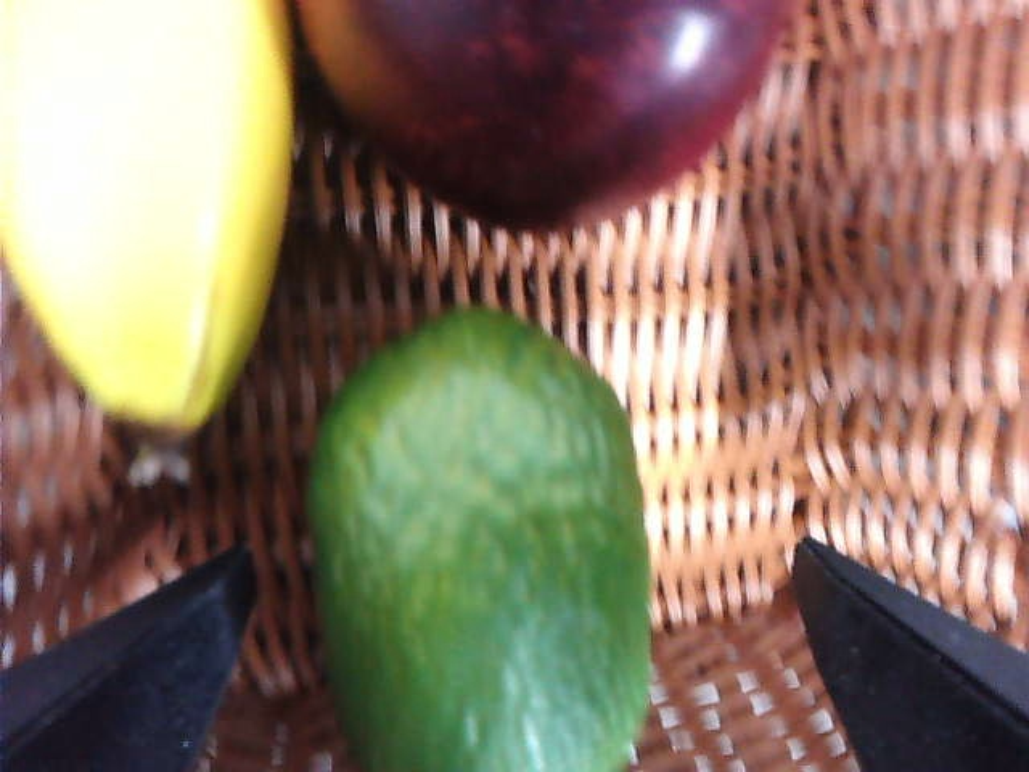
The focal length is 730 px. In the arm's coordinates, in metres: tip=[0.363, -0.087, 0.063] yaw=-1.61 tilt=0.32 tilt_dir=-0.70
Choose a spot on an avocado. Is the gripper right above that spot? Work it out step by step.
Avocado: pixel (479, 549)
Going straight down, the gripper lands at: (532, 561)
Offset right in the image ≈ -0.011 m
Offset up in the image ≈ 0.010 m
Image right, in the arm's axes = (cos(yaw), sin(yaw)) = (cos(-1.61), sin(-1.61)) = (-0.039, -0.999)
Image up, in the arm's axes = (-sin(yaw), cos(yaw)) = (0.999, -0.039)
Move = offset right × image right + offset up × image up = -0.011 × (-0.039, -0.999) + 0.010 × (0.999, -0.039) = (0.010, 0.011) m
Target = tip + move = (0.363, -0.087) + (0.010, 0.011) = (0.373, -0.076) m
Distance to move = √(0.010² + 0.011²) = 0.015 m
Lined up (within 0.02 m)? 0.015 < 0.02, so yes
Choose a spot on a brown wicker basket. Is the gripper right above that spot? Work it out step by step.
Brown wicker basket: pixel (756, 404)
Going straight down, the gripper lands at: (532, 561)
Offset right in the image ≈ 0.056 m
Offset up in the image ≈ 0.021 m
Image right, in the arm's axes = (cos(yaw), sin(yaw)) = (cos(-1.61), sin(-1.61)) = (-0.039, -0.999)
Image up, in the arm's axes = (-sin(yaw), cos(yaw)) = (0.999, -0.039)
Move = offset right × image right + offset up × image up = 0.056 × (-0.039, -0.999) + 0.021 × (0.999, -0.039) = (0.019, -0.057) m
Target = tip + move = (0.363, -0.087) + (0.019, -0.057) = (0.382, -0.144) m
Distance to move = √(0.019² + (-0.057)²) = 0.060 m
Lined up (within 0.02 m)? 0.060 ≥ 0.02, so no
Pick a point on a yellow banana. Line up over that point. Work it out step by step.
Yellow banana: pixel (147, 193)
Going straight down, the gripper lands at: (532, 561)
Offset right in the image ≈ -0.054 m
Offset up in the image ≈ 0.059 m
Image right, in the arm's axes = (cos(yaw), sin(yaw)) = (cos(-1.61), sin(-1.61)) = (-0.039, -0.999)
Image up, in the arm's axes = (-sin(yaw), cos(yaw)) = (0.999, -0.039)
Move = offset right × image right + offset up × image up = -0.054 × (-0.039, -0.999) + 0.059 × (0.999, -0.039) = (0.061, 0.052) m
Target = tip + move = (0.363, -0.087) + (0.061, 0.052) = (0.424, -0.035) m
Distance to move = √(0.061² + 0.052²) = 0.080 m
Lined up already (within 0.02 m)? 0.080 ≥ 0.02, so no
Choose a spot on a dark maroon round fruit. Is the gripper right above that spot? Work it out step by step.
Dark maroon round fruit: pixel (539, 89)
Going straight down, the gripper lands at: (532, 561)
Offset right in the image ≈ -0.005 m
Offset up in the image ≈ 0.069 m
Image right, in the arm's axes = (cos(yaw), sin(yaw)) = (cos(-1.61), sin(-1.61)) = (-0.039, -0.999)
Image up, in the arm's axes = (-sin(yaw), cos(yaw)) = (0.999, -0.039)
Move = offset right × image right + offset up × image up = -0.005 × (-0.039, -0.999) + 0.069 × (0.999, -0.039) = (0.069, 0.002) m
Target = tip + move = (0.363, -0.087) + (0.069, 0.002) = (0.432, -0.085) m
Distance to move = √(0.069² + 0.002²) = 0.069 m
Lined up (within 0.02 m)? 0.069 ≥ 0.02, so no
